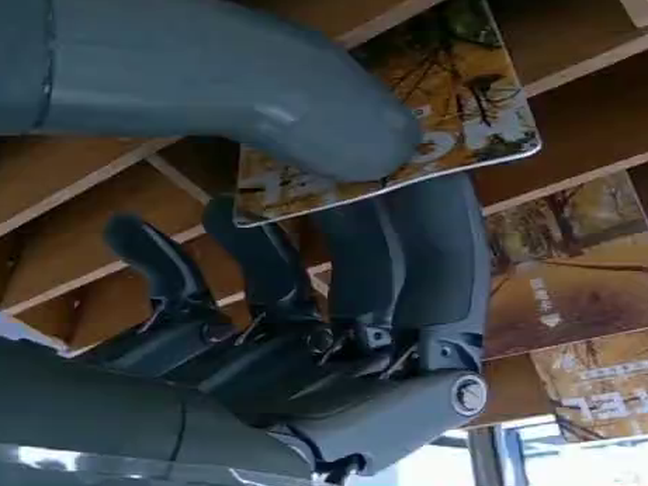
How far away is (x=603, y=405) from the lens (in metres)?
0.190

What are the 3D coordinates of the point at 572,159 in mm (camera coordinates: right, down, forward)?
(65, -22, 154)

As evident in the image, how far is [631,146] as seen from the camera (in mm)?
146

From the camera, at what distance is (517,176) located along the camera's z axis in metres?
0.160

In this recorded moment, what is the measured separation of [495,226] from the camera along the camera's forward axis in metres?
0.175

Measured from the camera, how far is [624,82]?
0.517ft

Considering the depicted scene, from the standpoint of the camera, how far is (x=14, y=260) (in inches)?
8.55

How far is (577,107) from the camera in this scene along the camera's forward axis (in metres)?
0.161

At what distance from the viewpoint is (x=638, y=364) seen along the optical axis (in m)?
0.188

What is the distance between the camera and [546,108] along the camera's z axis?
167mm
